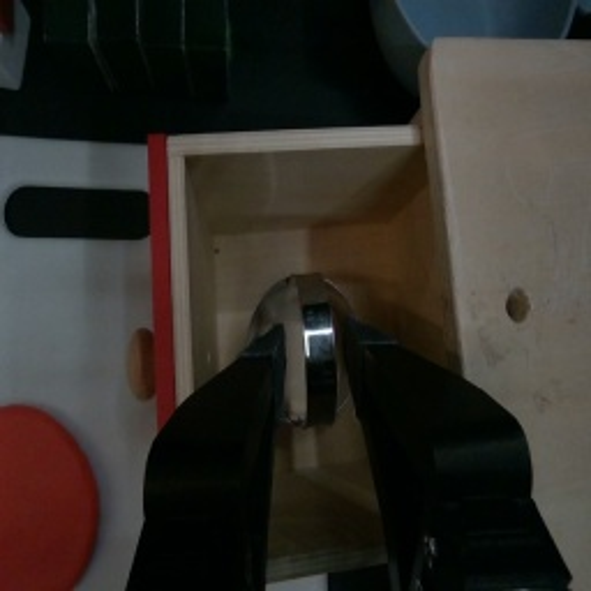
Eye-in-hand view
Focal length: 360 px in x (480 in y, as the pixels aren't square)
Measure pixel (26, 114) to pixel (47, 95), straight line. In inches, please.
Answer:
That's roughly 0.5 inches.
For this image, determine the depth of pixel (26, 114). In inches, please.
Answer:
Approximately 7.1 inches.
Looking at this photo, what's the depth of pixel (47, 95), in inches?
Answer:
The depth is 7.2 inches.
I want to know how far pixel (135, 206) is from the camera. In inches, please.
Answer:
Roughly 7.2 inches from the viewpoint.
